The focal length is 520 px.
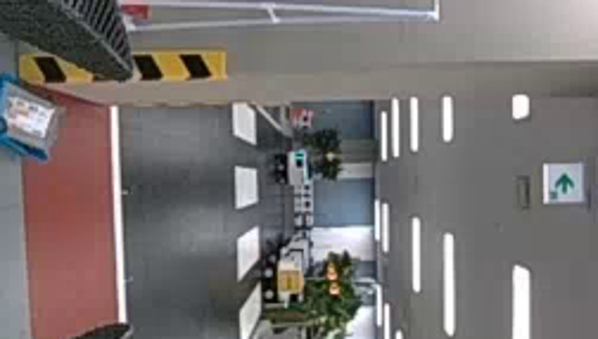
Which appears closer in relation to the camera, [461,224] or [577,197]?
[577,197]

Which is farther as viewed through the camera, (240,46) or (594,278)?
(594,278)

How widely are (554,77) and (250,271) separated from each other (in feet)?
19.634

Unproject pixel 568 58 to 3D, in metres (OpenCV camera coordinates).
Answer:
(1.034, -0.428, 1.929)

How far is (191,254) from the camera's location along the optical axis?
4.455 meters

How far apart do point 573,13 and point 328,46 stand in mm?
946

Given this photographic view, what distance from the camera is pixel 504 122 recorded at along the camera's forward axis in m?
4.345

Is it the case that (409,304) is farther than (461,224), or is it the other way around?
(409,304)

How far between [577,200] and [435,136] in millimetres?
4469

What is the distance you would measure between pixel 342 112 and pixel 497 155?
26.464 feet

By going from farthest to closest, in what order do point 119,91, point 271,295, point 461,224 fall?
1. point 271,295
2. point 461,224
3. point 119,91

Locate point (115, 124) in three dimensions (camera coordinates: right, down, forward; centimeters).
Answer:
(-103.2, -25.0, 299.1)

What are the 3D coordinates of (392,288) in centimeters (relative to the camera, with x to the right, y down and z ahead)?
(197.7, 250.2, 1059.1)

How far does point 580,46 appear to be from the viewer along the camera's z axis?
192.8 centimetres

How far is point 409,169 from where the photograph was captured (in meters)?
9.366

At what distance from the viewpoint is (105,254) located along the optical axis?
2788 mm

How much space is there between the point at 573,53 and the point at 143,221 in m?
2.631

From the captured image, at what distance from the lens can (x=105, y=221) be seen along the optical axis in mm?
2811

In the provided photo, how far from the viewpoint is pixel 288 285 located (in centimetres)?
885.6

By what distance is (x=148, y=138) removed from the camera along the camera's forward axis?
3.567 m

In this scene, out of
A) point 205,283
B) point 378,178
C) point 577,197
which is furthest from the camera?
point 378,178

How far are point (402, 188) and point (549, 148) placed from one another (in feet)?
21.897

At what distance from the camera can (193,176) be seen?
4.695 meters
